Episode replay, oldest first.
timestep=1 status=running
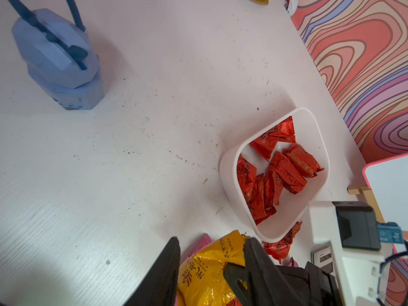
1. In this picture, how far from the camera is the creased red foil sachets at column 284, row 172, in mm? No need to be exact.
345mm
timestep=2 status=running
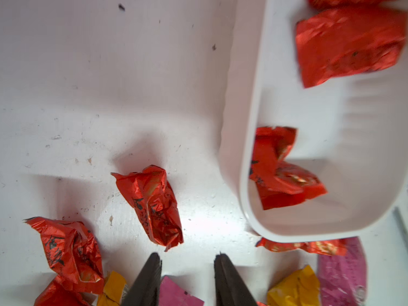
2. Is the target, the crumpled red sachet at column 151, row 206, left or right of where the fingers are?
left
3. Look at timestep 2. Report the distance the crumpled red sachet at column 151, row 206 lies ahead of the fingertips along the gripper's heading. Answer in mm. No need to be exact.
65mm
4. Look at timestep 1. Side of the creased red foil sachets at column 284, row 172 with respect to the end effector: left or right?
right
